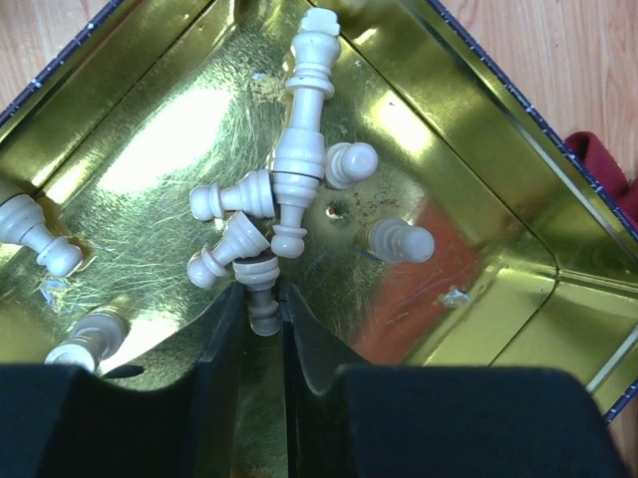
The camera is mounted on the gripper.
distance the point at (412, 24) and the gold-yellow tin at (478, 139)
Roughly 4.5 centimetres.
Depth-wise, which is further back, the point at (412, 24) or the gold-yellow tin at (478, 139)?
The gold-yellow tin at (478, 139) is further.
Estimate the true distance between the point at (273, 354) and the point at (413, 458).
Looks like 13.1 centimetres.
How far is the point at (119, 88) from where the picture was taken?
Roughly 13.0 centimetres.
